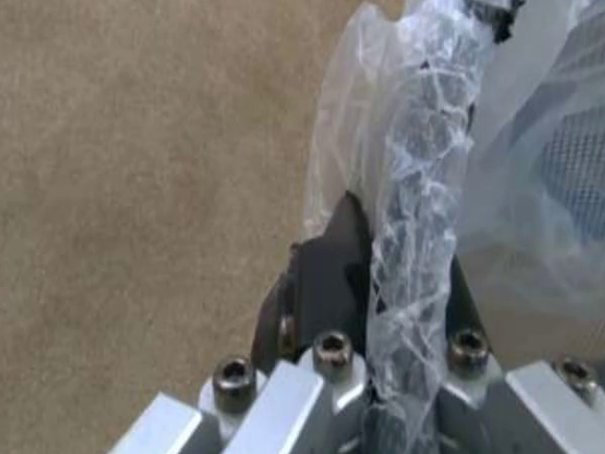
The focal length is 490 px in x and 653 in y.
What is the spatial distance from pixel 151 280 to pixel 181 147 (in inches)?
4.80

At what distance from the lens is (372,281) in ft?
0.34

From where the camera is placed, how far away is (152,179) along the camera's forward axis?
0.52m

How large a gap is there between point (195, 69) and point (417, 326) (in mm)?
532

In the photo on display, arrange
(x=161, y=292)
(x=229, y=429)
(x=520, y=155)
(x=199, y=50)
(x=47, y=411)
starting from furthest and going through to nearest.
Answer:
(x=199, y=50)
(x=161, y=292)
(x=47, y=411)
(x=520, y=155)
(x=229, y=429)

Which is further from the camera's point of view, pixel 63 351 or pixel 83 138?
pixel 83 138

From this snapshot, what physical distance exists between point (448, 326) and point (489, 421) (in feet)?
0.06

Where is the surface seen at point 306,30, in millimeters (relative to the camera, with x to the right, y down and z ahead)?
(8, -199, 665)

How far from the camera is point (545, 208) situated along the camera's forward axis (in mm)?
222

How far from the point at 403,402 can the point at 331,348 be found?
0.054ft

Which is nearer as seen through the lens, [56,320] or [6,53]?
[56,320]

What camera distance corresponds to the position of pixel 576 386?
91mm

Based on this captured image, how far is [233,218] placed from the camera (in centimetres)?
52.9

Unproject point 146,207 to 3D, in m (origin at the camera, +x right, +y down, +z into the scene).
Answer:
(-0.156, -0.015, 0.504)

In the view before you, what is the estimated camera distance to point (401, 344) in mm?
98

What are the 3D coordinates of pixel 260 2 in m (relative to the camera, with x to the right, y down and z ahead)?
(-0.054, -0.224, 0.659)

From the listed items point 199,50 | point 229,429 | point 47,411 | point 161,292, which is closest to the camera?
point 229,429

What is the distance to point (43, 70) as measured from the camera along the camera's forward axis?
1.730 feet

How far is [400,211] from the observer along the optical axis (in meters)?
0.10

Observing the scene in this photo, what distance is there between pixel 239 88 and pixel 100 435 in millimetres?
326

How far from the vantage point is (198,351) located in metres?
0.47

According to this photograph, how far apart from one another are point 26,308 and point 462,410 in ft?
1.44
